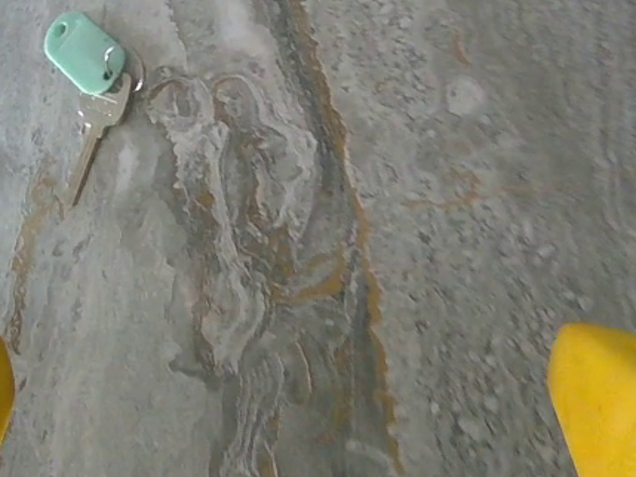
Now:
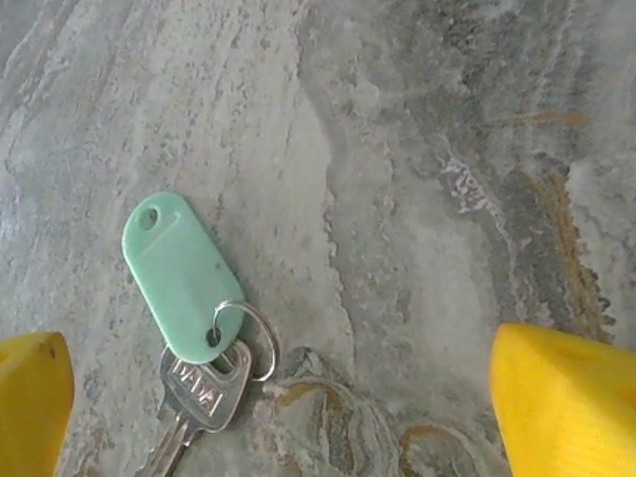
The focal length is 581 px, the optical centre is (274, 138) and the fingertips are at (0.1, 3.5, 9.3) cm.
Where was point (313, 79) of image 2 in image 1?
out of view
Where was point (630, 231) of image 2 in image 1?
out of view
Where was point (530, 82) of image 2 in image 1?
out of view
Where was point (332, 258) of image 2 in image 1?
[171, 16]
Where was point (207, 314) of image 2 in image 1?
[102, 64]
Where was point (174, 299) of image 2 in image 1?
[82, 65]
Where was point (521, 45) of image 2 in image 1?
out of view
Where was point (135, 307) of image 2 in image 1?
[59, 84]
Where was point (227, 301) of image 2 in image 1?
[112, 49]
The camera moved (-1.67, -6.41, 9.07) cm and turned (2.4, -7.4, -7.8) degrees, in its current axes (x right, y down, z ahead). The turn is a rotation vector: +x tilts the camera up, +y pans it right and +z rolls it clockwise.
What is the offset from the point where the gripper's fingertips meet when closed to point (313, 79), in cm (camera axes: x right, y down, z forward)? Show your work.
Match in image 1: out of view, so can't triangulate
Estimated depth ≈ 14.5 cm
Right of the camera = (x - centre x) * depth / focal length = (313 - 274) * 14.5 / 581 = 1.0 cm
Down from the camera = (y - centre y) * depth / focal length = (79 - 138) * 14.5 / 581 = -1.5 cm
Offset = (right, down, depth) - fingertips = (1.0, -1.5, 14.5) - (0.1, 3.5, 9.3) = (0.9, -5.0, 5.2) cm
Between the fingers? no
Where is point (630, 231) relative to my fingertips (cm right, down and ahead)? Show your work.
Match in image 1: out of view, so can't triangulate
Estimated depth ≈ 9.8 cm
Right of the camera = (x - centre x) * depth / focal length = (630 - 274) * 9.8 / 581 = 6.0 cm
Down from the camera = (y - centre y) * depth / focal length = (231 - 138) * 9.8 / 581 = 1.6 cm
Offset = (right, down, depth) - fingertips = (6.0, 1.6, 9.8) - (0.1, 3.5, 9.3) = (5.9, -1.9, 0.5) cm
Between the fingers? no
